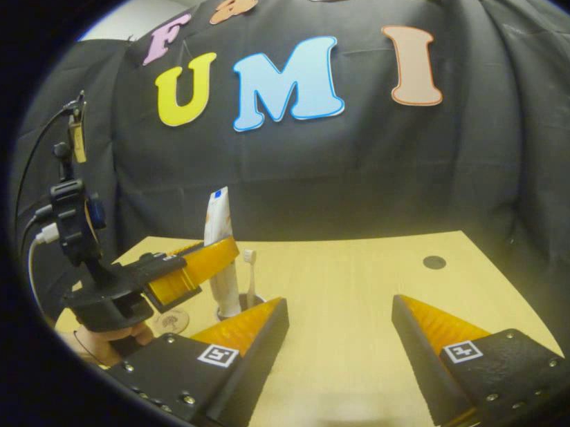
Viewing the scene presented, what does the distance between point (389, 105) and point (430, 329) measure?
0.545 metres

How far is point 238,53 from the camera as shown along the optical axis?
53.5 centimetres

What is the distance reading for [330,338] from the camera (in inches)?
11.17

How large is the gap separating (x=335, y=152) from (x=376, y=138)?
4.44 inches

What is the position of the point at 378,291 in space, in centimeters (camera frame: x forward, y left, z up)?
(35.8, -16.3, -16.7)

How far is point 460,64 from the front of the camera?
30.9cm

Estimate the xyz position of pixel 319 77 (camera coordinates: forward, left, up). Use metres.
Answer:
(0.472, -0.067, 0.403)

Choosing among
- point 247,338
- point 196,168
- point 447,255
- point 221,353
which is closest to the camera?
point 221,353

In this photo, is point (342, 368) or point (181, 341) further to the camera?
point (342, 368)

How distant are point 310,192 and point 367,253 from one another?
24.3cm

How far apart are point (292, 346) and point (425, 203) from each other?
0.513 m

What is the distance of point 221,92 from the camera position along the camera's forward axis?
1.982 ft

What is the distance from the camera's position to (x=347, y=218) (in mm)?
602

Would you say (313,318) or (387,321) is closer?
(387,321)

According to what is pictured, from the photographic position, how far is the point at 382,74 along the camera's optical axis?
1.336 feet

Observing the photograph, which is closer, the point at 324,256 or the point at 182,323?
the point at 182,323

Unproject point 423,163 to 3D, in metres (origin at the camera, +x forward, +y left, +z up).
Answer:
(0.472, -0.348, 0.148)

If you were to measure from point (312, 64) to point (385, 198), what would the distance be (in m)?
0.469

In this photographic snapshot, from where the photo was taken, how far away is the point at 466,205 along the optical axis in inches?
17.95

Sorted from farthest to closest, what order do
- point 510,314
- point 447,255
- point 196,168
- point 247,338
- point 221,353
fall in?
point 196,168 → point 447,255 → point 510,314 → point 247,338 → point 221,353

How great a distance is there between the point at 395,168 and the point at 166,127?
2.731ft

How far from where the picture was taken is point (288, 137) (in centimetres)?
57.3

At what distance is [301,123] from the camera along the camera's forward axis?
0.544 metres
